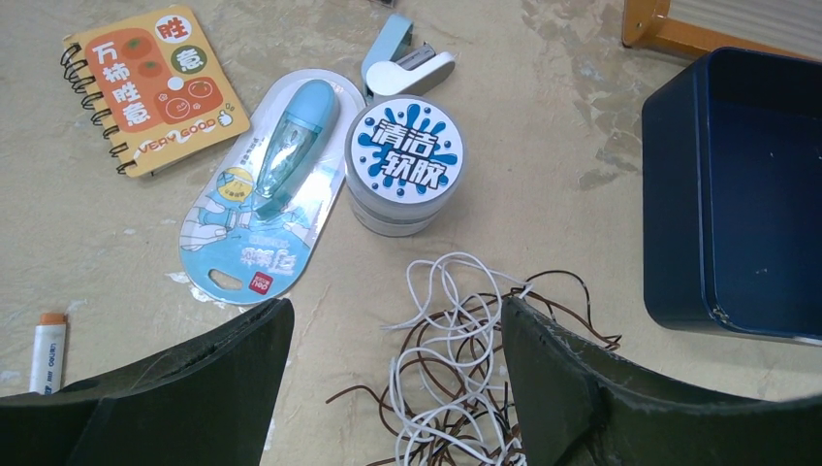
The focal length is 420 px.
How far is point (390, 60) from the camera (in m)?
0.276
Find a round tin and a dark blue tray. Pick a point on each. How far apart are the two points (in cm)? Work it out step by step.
Round tin: pixel (403, 143), depth ≈ 21.7 cm
Dark blue tray: pixel (732, 118), depth ≈ 32.9 cm
Gap across the image ≈ 26.2 cm
Depth gap = 32.9 - 21.7 = 11.2 cm
Total distance = √(gap across the image² + depth gap²) = √(26.2² + 11.2²) = 28.5 cm
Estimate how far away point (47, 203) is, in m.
0.253
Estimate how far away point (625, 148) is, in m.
0.313
